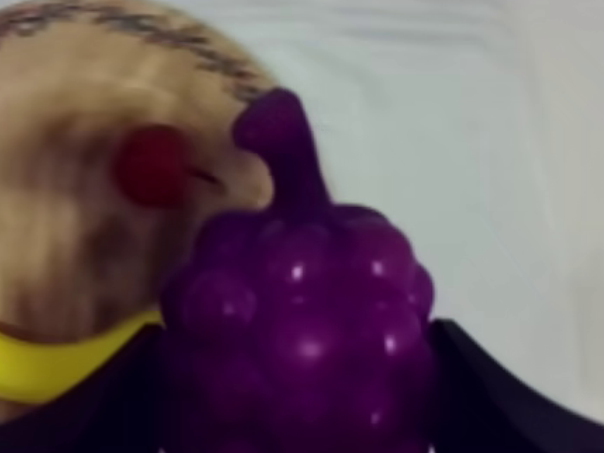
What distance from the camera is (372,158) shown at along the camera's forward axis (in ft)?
1.332

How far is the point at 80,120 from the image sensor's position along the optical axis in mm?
321

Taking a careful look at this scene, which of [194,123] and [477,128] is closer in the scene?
[194,123]

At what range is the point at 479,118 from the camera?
0.457 metres

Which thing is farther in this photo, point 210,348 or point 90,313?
point 90,313

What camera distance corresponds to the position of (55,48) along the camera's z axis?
314 mm

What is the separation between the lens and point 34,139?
0.307 meters

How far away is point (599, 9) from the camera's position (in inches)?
16.58

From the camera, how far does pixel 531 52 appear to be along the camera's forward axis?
1.625ft

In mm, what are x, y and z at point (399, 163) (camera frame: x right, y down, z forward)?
(75, -48, 416)

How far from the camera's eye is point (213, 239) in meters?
0.112

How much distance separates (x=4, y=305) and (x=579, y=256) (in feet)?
1.613

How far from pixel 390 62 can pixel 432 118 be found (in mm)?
58

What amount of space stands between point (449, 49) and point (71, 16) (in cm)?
31.5

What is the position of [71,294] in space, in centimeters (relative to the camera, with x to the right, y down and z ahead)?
(-13.9, 4.1, 30.6)

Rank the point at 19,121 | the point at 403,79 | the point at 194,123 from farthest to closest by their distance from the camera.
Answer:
the point at 403,79, the point at 194,123, the point at 19,121

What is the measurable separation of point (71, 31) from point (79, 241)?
137 millimetres

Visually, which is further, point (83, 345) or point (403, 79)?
point (403, 79)

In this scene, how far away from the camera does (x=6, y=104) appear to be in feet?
0.982

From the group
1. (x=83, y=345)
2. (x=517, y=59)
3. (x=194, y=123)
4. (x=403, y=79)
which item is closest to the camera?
(x=83, y=345)

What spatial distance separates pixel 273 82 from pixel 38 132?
164mm

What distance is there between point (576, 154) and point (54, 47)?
1.502ft

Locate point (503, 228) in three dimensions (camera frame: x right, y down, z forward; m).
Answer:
(0.175, 0.002, 0.454)
